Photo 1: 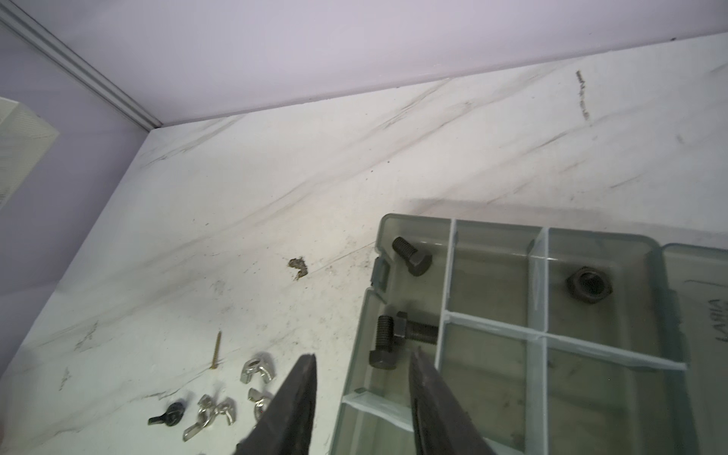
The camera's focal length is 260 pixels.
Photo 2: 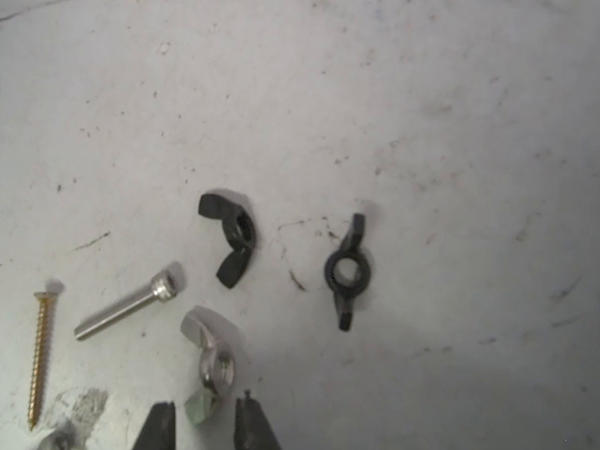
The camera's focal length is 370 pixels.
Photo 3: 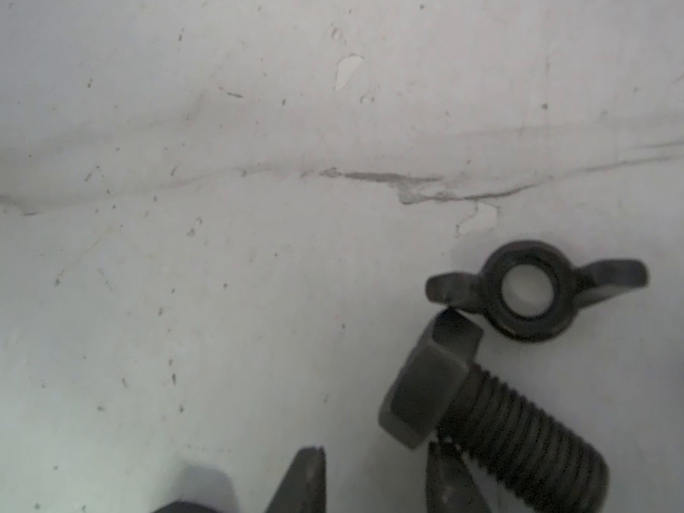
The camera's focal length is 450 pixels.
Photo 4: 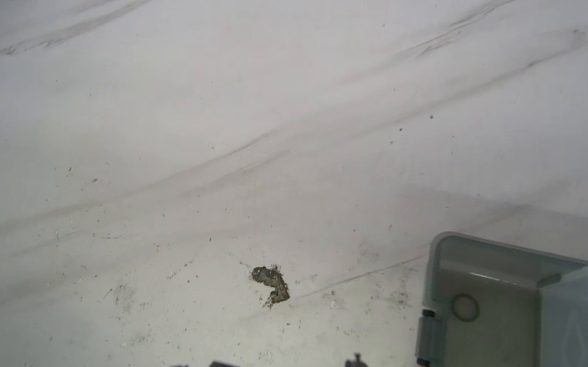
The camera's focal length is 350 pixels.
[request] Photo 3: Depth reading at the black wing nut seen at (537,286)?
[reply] 99 mm
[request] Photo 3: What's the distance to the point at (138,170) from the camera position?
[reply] 147 mm
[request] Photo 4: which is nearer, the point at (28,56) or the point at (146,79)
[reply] the point at (146,79)
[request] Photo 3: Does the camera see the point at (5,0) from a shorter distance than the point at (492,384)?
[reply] no
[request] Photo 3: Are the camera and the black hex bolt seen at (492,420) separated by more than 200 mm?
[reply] no
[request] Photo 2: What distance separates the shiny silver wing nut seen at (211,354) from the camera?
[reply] 107 mm
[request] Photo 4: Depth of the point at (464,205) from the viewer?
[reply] 249 mm
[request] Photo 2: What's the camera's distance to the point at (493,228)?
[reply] 116 mm
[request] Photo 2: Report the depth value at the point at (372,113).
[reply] 119 mm
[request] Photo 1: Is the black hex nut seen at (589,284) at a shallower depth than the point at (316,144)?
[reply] yes
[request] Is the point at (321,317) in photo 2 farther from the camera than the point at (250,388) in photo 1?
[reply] no
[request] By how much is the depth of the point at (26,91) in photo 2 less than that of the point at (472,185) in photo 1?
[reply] 165 mm
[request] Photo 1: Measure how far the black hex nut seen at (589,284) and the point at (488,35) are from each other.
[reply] 304 mm
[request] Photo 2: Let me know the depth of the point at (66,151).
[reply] 115 mm
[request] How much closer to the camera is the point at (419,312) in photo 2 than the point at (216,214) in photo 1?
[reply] 296 mm
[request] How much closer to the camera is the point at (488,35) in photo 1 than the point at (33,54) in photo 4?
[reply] 69 mm
